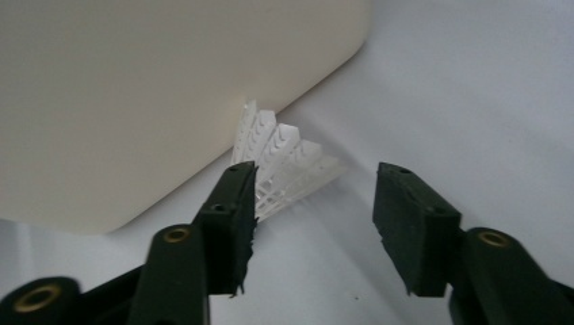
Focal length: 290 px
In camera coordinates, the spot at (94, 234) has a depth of 18.1 centimeters.
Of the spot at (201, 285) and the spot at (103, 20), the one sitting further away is the spot at (103, 20).
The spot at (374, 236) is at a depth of 15.3 centimeters.
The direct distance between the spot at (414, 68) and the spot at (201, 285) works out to 19.1 centimeters.
